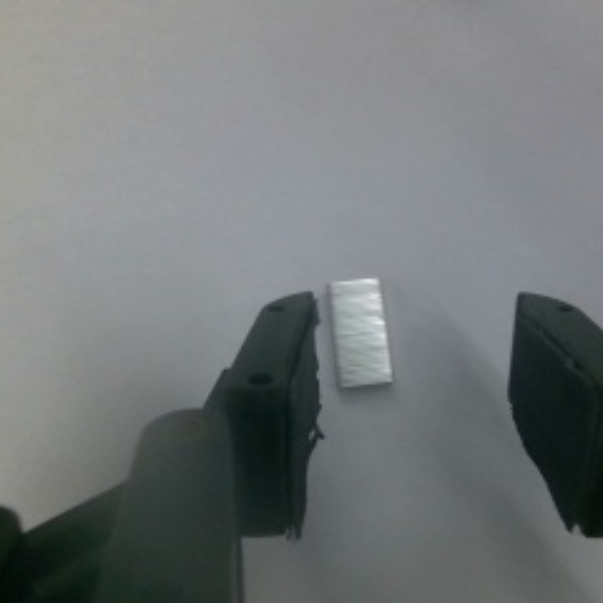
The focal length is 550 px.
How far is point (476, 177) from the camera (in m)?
0.140
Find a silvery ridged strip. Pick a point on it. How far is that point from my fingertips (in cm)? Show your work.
Where the fingertips would meet: at (409, 332), depth ≈ 11.2 cm
Silvery ridged strip: at (358, 305), depth ≈ 12.9 cm
Ahead = object depth − fingertip depth = 12.9 − 11.2 = 1.7 cm
Right of the fingertips ≈ -1.1 cm
Down from the fingertips ≈ -0.5 cm
Distance = √(ahead² + right² + down²) = √(1.7² + (-1.1)² + (-0.5)²) = 2.1 cm
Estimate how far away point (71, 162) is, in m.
0.138
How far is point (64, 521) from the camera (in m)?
0.061
